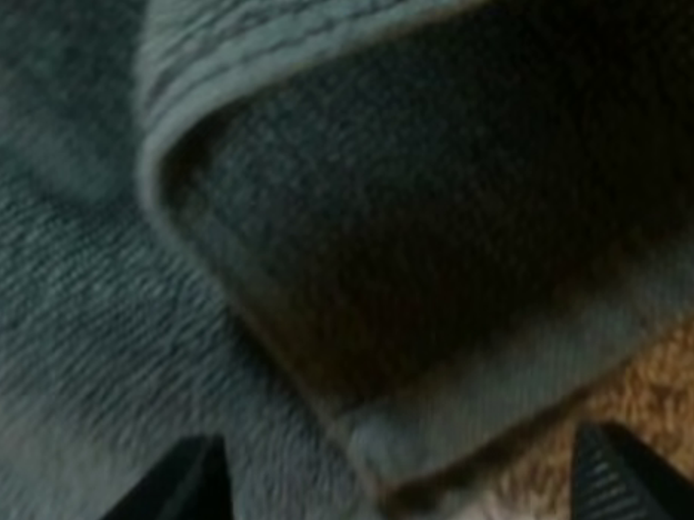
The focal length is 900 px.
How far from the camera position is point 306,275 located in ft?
0.457

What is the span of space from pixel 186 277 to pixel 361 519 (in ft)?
0.164

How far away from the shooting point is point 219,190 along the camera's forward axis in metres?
0.137

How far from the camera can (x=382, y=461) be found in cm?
14.1

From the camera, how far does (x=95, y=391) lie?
157mm

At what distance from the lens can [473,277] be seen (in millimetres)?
149

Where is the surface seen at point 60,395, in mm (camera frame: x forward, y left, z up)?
(159, 50, -24)

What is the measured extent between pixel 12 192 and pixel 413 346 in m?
0.073

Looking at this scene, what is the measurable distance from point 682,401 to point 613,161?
0.138ft

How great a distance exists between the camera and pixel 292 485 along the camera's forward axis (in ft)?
0.496

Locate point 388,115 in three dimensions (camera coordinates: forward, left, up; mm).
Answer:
(132, -6, 21)

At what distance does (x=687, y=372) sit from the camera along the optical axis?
147 mm

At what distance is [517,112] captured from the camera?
12.9cm

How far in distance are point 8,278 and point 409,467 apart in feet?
0.250

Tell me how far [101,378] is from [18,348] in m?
0.016

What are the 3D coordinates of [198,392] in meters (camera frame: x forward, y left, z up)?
(0.154, 0.025, -0.023)

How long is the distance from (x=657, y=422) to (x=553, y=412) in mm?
17

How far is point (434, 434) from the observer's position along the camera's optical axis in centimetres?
14.3
